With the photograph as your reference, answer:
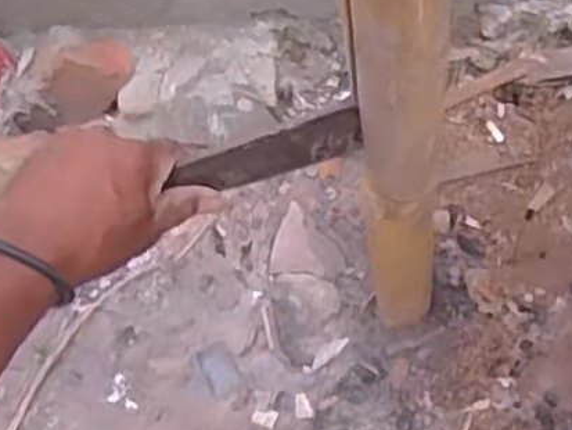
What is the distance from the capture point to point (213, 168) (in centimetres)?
53.7

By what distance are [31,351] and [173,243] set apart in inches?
6.97

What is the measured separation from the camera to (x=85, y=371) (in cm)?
92.2

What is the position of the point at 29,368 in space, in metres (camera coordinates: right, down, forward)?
(-0.255, 0.154, 0.922)

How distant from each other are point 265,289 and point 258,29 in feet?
0.874

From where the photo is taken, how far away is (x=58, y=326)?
0.934 m

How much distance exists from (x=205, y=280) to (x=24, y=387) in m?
0.208

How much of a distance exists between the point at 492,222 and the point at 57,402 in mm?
475

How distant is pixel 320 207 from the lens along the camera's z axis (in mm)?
919

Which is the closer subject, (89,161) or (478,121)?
(89,161)

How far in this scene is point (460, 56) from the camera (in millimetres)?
942

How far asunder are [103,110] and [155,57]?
0.267 feet

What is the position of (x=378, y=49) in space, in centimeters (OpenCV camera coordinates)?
(4.8, -8.4, 46.0)

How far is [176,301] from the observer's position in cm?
92.5

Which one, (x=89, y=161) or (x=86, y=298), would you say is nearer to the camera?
(x=89, y=161)

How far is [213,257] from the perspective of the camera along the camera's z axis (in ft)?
3.029

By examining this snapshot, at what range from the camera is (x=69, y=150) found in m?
0.500

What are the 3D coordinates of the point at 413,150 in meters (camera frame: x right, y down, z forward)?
(0.080, -0.041, 0.561)

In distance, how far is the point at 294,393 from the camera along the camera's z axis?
872 millimetres

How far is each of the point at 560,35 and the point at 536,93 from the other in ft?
0.230
